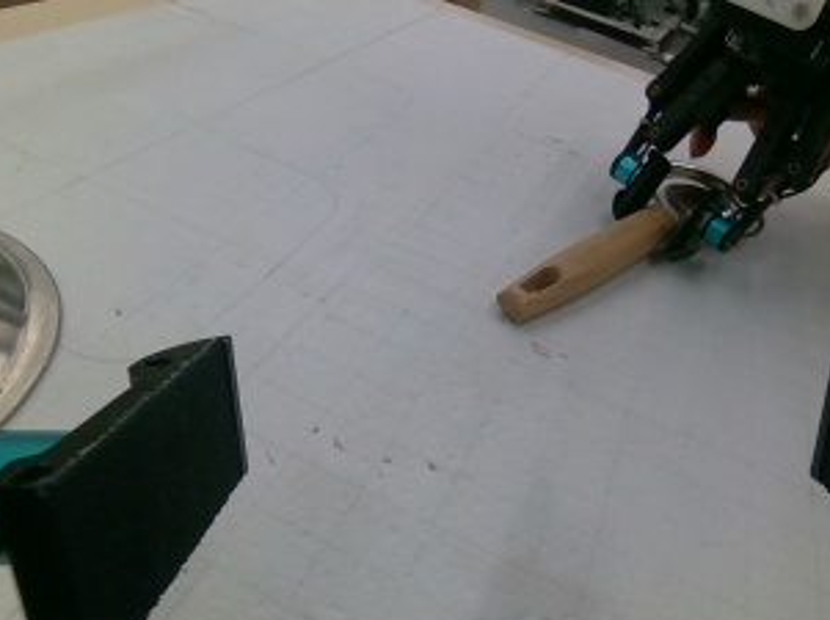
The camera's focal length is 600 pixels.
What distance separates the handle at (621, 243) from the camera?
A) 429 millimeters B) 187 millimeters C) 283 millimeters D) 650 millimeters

C

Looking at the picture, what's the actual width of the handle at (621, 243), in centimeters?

2.1 centimeters

